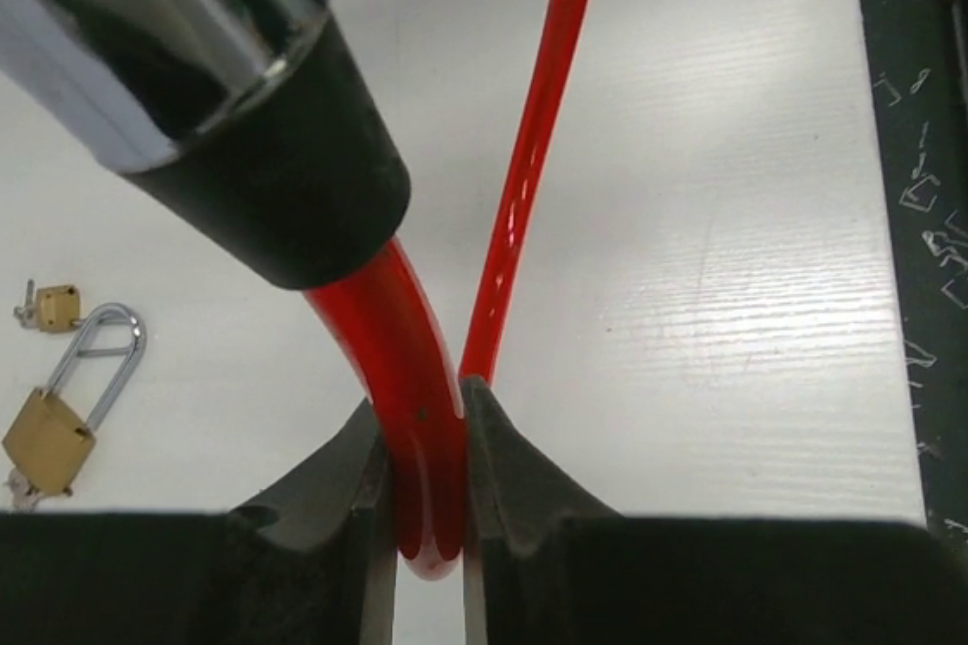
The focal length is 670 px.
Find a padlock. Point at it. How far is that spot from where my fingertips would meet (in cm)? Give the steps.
Where the fingertips would meet: pixel (429, 389), depth ~ 14.9 cm
Padlock: pixel (49, 443), depth ~ 42.4 cm
Forward = object depth - fingertip depth = 42.4 - 14.9 = 27.5 cm
Right of the fingertips ~ -24.9 cm
Down from the fingertips ~ 6.9 cm
Distance = sqrt(forward**2 + right**2 + down**2) = sqrt(27.5**2 + (-24.9)**2 + 6.9**2) = 37.7 cm
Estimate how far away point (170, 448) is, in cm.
41.1
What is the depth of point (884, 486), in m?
0.29
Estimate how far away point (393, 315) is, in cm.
8.7
